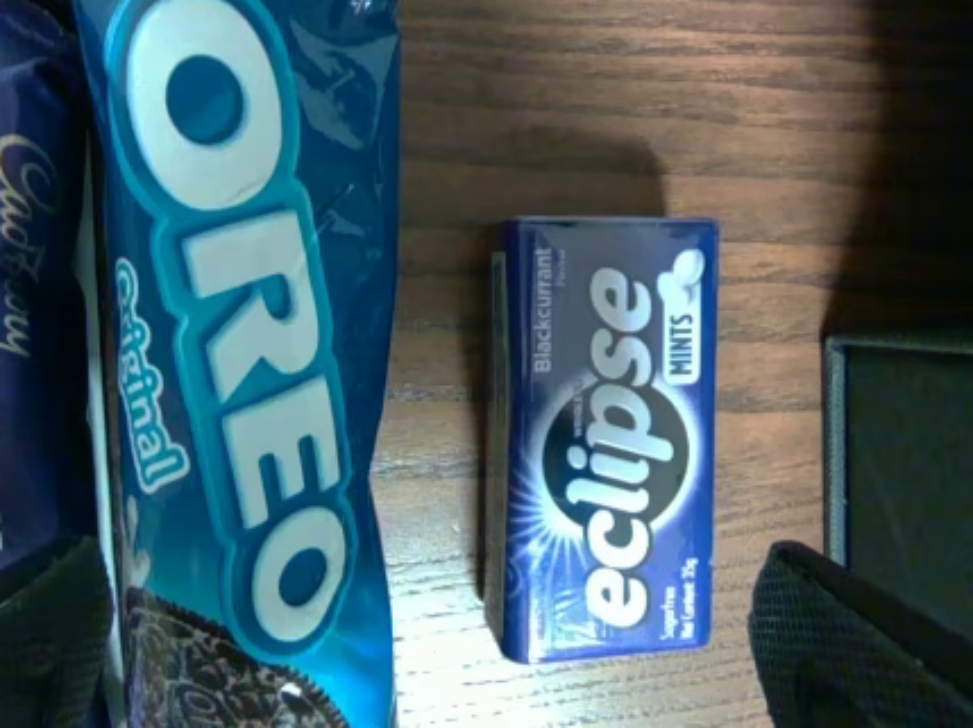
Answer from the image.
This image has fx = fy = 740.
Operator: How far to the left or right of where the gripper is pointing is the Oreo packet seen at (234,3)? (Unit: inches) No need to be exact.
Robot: Left by 1 inch
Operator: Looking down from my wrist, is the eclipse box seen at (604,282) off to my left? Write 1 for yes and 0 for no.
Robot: 0
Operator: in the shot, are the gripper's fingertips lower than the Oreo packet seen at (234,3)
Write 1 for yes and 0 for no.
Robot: 1
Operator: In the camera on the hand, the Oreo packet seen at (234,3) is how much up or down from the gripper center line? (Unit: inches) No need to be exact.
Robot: Up by 3 inches
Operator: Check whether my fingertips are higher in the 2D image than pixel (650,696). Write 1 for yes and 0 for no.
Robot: 1
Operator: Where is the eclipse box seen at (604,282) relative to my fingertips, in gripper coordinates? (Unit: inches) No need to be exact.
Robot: Right by 1 inch, up by 1 inch, forward by 2 inches
